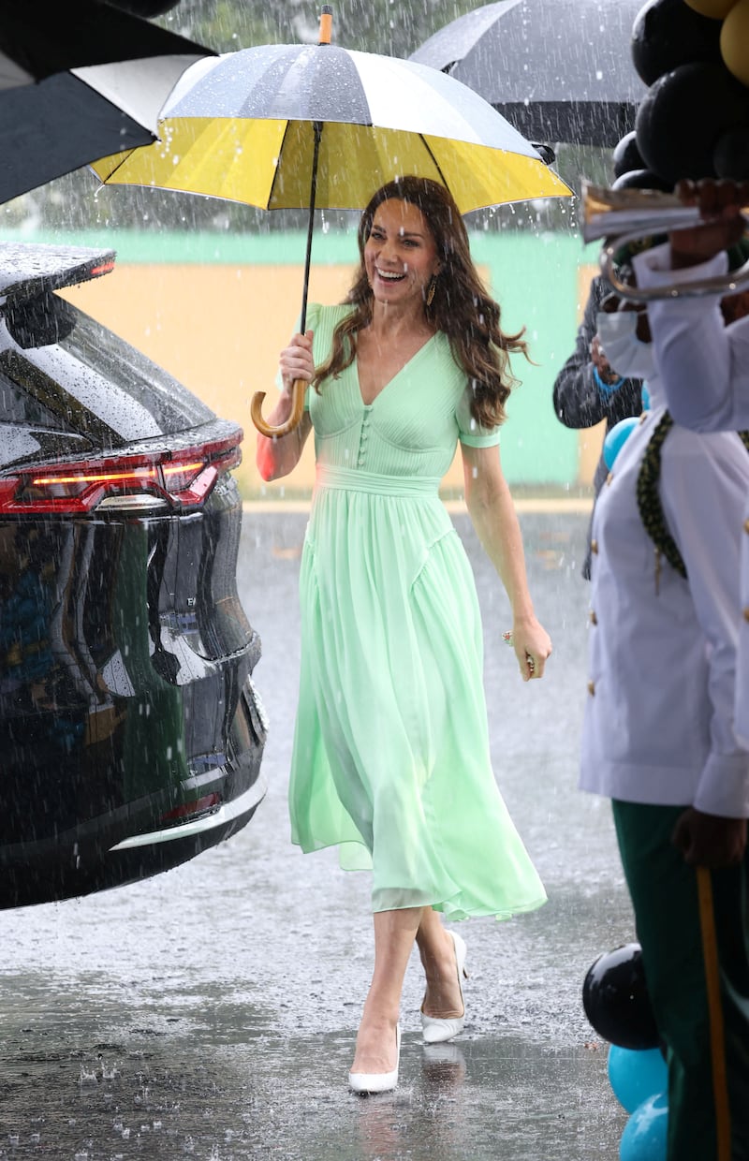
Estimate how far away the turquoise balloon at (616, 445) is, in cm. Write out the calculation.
Edges: (638, 417), (606, 471)
Real span ≈ 12.3 cm
Span in pixels = √((638 − 606)² + (471 − 417)²) = 63 px
Focal length ≈ 3600 px
Distance from the camera = focal length × real span / span in pixels = 3600 × 12.3 / 63 = 702.9 cm
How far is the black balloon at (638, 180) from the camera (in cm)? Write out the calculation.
Edges: (613, 182), (672, 186)
Real span ≈ 11.1 cm
Span in pixels = √((672 − 613)² + (186 − 182)²) = 59 px
Distance from the camera = focal length × real span / span in pixels = 3600 × 11.1 / 59 = 677.3 cm
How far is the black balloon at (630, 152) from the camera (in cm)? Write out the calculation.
Edges: (631, 131), (643, 170)
Real span ≈ 8.4 cm
Span in pixels = √((643 − 631)² + (170 − 131)²) = 41 px
Distance from the camera = focal length × real span / span in pixels = 3600 × 8.4 / 41 = 737.6 cm
